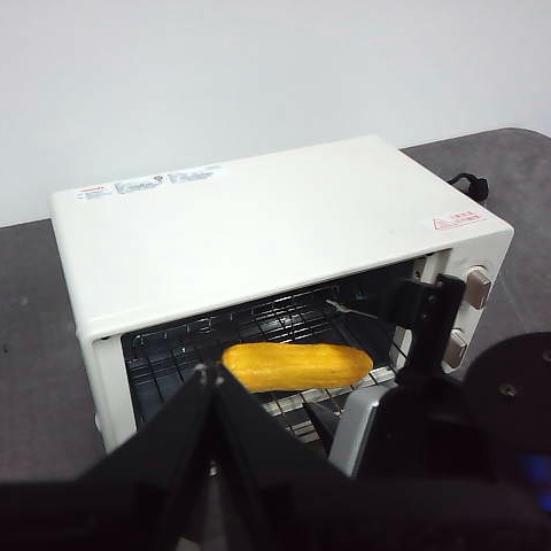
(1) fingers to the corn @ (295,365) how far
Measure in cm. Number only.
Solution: 31.3
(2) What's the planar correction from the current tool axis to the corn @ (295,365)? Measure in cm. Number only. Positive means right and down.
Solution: 6.7, 14.7
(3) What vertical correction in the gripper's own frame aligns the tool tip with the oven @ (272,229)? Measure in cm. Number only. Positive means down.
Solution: 4.4
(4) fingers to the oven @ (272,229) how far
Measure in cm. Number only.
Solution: 32.2
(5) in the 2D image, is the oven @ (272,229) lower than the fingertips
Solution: no
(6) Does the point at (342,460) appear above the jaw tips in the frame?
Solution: no
